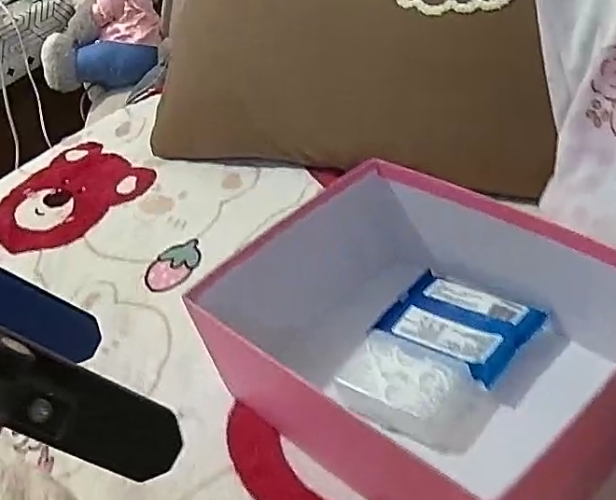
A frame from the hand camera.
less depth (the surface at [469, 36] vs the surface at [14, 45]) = surface at [469, 36]
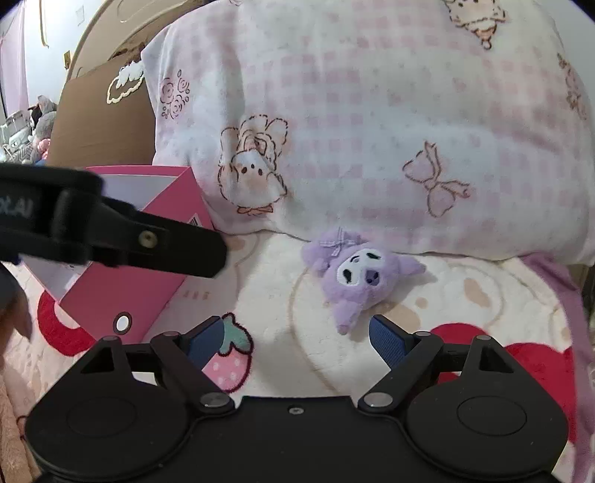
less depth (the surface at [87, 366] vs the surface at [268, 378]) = surface at [87, 366]
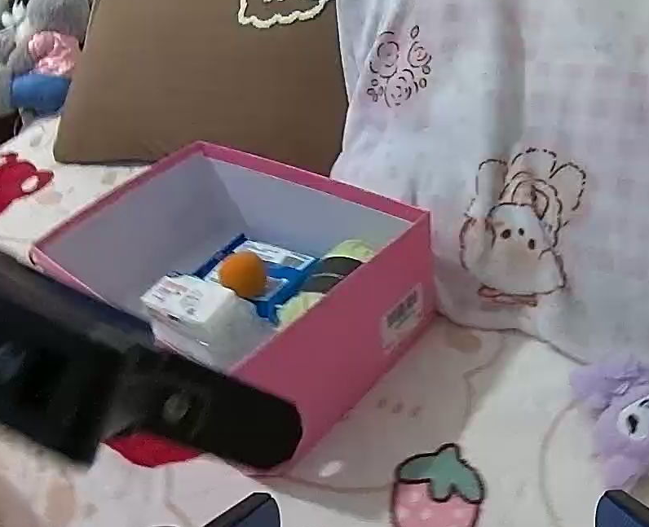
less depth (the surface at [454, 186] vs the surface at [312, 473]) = surface at [312, 473]
